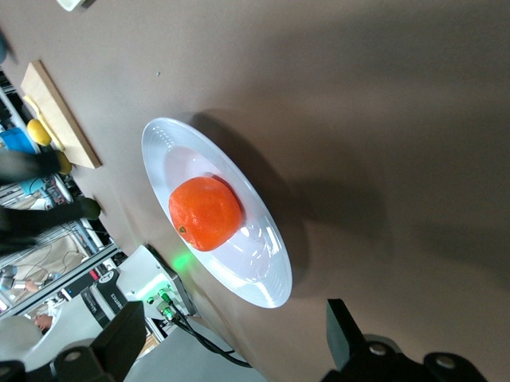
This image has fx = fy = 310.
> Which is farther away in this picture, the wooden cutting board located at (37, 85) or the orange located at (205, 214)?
My answer is the wooden cutting board.
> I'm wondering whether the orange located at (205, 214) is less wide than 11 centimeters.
yes
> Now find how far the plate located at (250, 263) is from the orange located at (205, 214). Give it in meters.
Around 0.083 meters.
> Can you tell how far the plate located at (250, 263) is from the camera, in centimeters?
The camera is 32.5 centimeters from the plate located at (250, 263).
